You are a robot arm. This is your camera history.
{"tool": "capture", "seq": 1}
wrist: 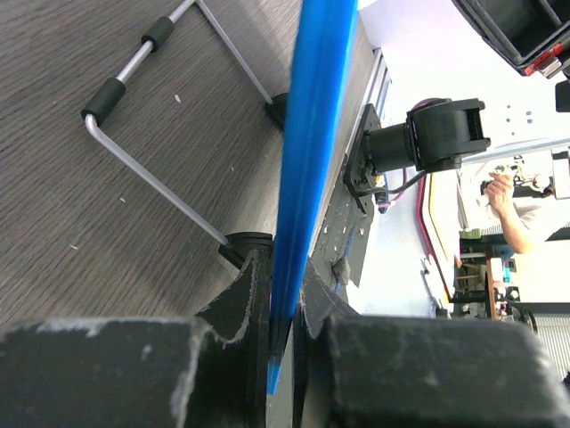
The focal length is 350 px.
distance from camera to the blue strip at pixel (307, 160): 2.2 inches
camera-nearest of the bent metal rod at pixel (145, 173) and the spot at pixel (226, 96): the bent metal rod at pixel (145, 173)
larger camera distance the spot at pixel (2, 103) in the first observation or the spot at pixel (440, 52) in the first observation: the spot at pixel (440, 52) in the first observation
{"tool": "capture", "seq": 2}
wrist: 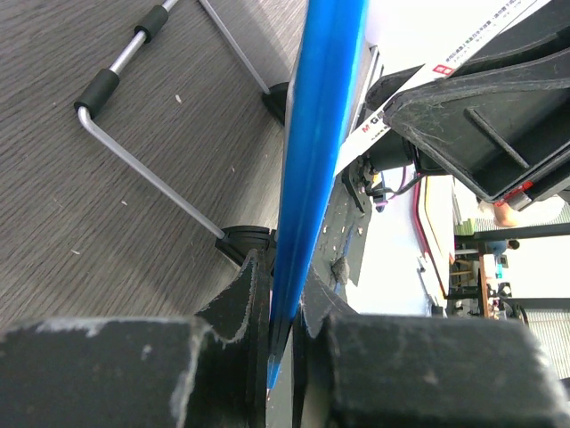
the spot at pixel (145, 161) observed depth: 7.6 inches
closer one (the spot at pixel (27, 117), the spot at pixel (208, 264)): the spot at pixel (27, 117)
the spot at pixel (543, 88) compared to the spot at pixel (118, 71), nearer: the spot at pixel (543, 88)
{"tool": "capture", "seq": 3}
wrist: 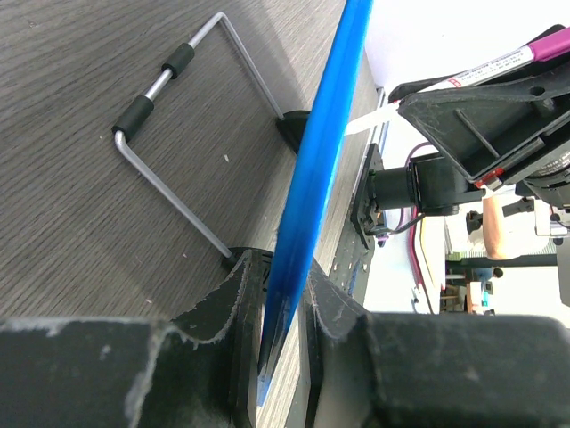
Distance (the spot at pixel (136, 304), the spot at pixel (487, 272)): 191.6 inches
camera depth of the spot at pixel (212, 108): 9.5 inches
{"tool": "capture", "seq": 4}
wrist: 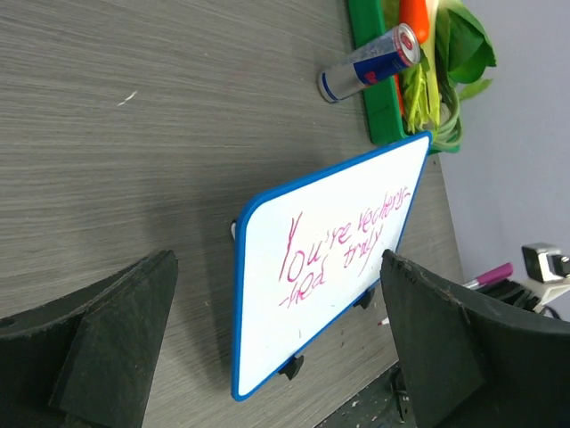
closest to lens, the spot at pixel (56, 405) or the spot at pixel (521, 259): the spot at pixel (56, 405)
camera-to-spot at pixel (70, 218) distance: 10.6 inches
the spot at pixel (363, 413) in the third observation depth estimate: 1.6 inches
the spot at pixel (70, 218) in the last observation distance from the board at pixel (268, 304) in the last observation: 6.6 inches
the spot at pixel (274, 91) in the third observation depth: 12.7 inches
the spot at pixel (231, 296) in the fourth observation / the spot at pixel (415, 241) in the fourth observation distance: 16.1 inches
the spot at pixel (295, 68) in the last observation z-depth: 19.1 inches
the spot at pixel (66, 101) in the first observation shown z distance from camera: 6.3 inches
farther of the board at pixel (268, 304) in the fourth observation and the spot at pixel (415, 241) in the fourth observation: the spot at pixel (415, 241) in the fourth observation
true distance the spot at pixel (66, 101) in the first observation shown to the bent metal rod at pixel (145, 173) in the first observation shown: 2.0 inches
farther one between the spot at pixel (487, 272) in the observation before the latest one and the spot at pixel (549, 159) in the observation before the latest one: the spot at pixel (487, 272) in the observation before the latest one
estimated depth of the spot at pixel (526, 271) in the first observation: 133.1 inches
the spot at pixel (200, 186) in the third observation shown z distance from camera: 8.8 inches
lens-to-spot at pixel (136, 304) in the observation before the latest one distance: 6.8 inches
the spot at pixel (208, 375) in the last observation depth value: 12.7 inches
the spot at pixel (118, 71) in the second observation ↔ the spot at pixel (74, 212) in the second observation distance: 3.2 inches
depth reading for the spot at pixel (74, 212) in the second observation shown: 6.2 inches
